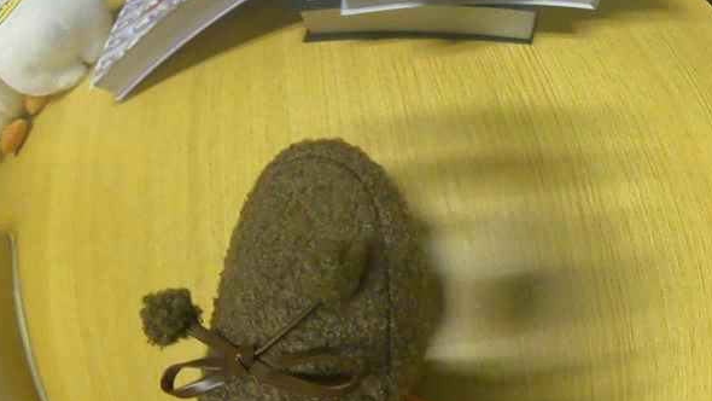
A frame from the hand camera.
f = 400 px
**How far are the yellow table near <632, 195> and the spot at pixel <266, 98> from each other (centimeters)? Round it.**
25

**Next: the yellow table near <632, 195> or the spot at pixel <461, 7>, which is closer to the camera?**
yellow table near <632, 195>

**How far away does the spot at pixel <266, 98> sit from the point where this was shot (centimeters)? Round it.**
27

